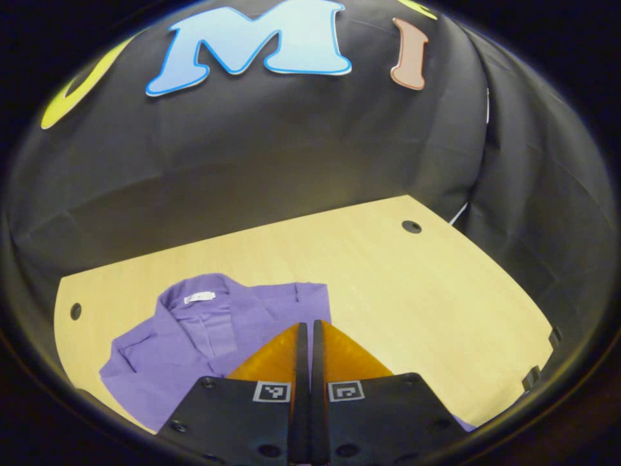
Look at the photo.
Query: What's the distance to the pale wooden tabletop at [413, 291] from the camera position?
Result: approx. 32.4 centimetres
Query: depth of pixel [152, 239] relative to pixel [339, 312], how much more
Result: approx. 8.7 centimetres
Query: In the actual world, pixel [323, 87] is how far from the pale wooden tabletop at [413, 291]?
Result: approx. 43.9 centimetres
Query: From where the camera is, is pixel [437, 245] the more distant one compared to pixel [162, 180]?
Result: yes
Query: What's the range from the camera to pixel [323, 87]?
Result: approx. 27.4 centimetres
Query: I want to know how far pixel [392, 250] is from the camera.
Result: approx. 41.1 centimetres
